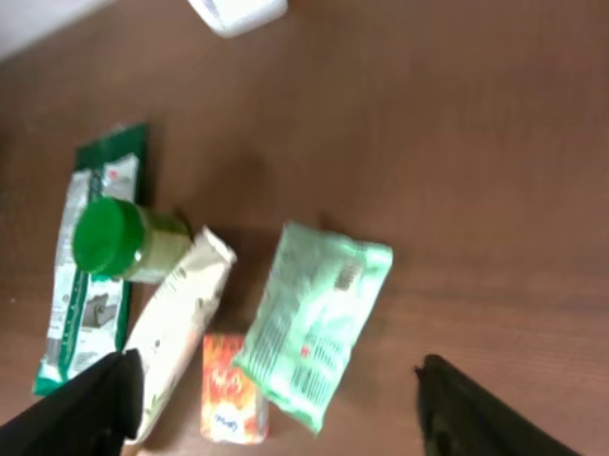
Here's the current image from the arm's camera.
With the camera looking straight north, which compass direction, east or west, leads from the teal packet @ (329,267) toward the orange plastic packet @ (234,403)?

west

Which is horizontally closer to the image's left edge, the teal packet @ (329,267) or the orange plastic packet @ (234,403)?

the orange plastic packet

